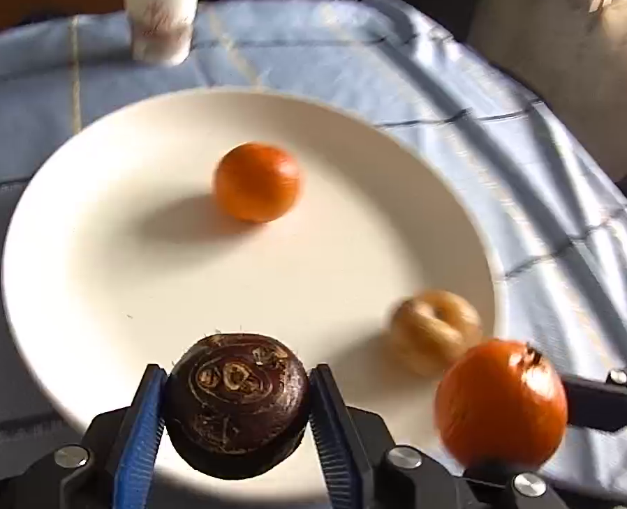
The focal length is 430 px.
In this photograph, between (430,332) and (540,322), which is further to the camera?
(540,322)

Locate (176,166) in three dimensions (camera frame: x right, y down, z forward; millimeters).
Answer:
(-84, -56, 255)

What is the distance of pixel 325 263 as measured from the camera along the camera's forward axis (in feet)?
0.795

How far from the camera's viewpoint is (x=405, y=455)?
0.079 meters

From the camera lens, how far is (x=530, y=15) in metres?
1.259

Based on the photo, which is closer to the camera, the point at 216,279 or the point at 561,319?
the point at 216,279

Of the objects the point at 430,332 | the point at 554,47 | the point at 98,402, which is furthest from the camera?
the point at 554,47

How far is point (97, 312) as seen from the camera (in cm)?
18.5

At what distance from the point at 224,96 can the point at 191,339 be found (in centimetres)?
17.1

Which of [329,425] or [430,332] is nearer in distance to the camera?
[329,425]

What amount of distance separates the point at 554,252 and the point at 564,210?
0.072m

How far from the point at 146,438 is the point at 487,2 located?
70.72 inches

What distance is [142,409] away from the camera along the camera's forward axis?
9.0cm

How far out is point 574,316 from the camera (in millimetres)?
277

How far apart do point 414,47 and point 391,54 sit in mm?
46

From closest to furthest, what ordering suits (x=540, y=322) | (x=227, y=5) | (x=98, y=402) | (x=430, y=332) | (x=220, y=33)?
(x=98, y=402) < (x=430, y=332) < (x=540, y=322) < (x=220, y=33) < (x=227, y=5)

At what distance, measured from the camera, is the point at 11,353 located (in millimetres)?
166

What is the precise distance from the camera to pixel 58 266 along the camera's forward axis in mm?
183

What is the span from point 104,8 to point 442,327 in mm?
1177

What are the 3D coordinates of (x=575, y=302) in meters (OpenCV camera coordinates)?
(0.205, 0.033, 0.287)

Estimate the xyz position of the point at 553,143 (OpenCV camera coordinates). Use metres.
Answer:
(0.269, -0.121, 0.411)

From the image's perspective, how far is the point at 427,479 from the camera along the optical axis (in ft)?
0.234

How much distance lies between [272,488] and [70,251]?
5.97 inches
